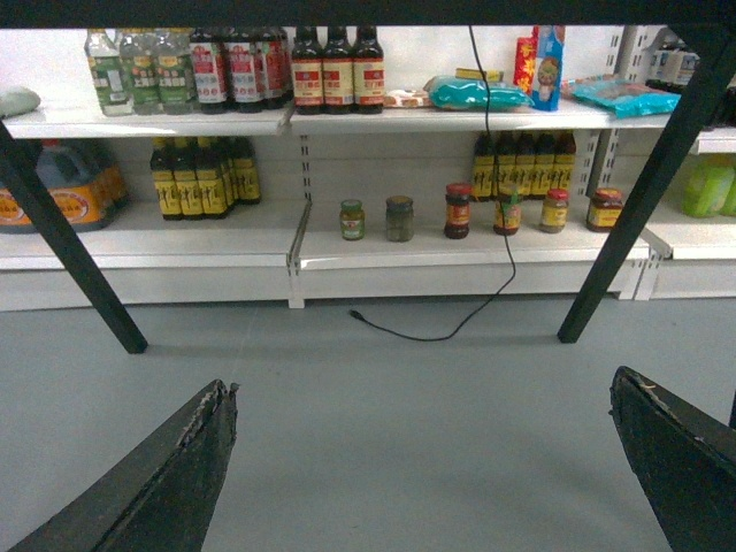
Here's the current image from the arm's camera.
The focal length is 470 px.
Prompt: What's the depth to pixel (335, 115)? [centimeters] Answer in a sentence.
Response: The depth of pixel (335, 115) is 106.7 cm.

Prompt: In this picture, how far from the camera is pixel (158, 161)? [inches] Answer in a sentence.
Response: The depth of pixel (158, 161) is 49.1 in.

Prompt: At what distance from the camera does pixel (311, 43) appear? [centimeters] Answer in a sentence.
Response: The camera is separated from pixel (311, 43) by 102.9 cm.

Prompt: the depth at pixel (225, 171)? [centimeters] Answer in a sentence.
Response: The distance from the camera to pixel (225, 171) is 132.3 cm.

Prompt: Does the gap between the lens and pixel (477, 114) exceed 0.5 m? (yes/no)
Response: Yes.

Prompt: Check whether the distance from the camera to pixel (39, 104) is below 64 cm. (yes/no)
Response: No.

